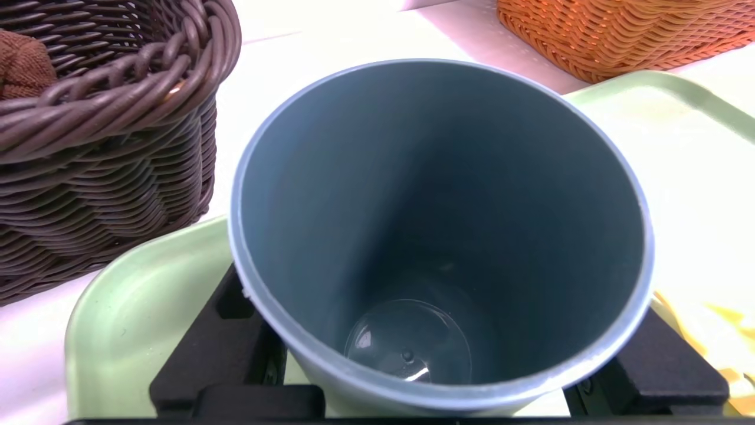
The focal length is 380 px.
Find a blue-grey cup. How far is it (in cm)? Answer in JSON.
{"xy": [439, 228], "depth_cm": 13.9}
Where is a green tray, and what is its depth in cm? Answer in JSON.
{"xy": [682, 134], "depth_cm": 24.3}
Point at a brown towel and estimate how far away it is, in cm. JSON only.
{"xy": [27, 71], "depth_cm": 14.6}
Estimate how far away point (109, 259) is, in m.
0.166
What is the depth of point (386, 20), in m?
0.327
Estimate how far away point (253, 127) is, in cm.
23.7
